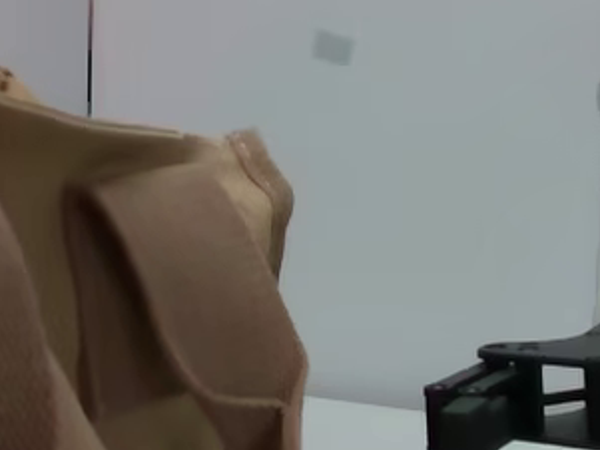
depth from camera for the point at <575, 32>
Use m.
The camera is 0.866 m from the point at <575, 32>.
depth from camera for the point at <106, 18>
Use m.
The camera is 1.025 m from the point at <106, 18>.
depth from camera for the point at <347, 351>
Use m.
The camera is 0.961 m from the point at <347, 351>.
